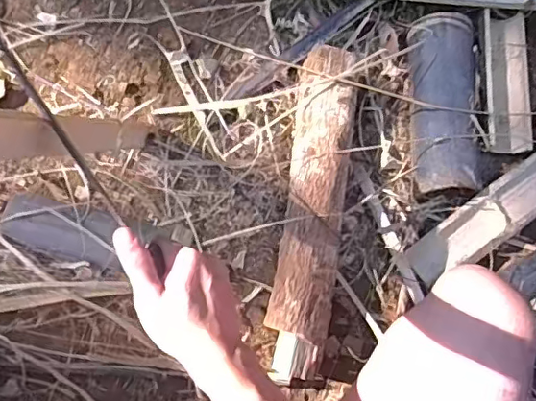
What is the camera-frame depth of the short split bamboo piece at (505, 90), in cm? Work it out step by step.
Edge pixels: (502, 20), (511, 153)
True span across the view ≈ 19.0 cm
Span in pixels = √((511 - 502)² + (153 - 20)²) = 133 px
Focal length ≈ 560 px
Distance = focal length × true span / span in pixels = 560 × 19.0 / 133 = 80.0 cm
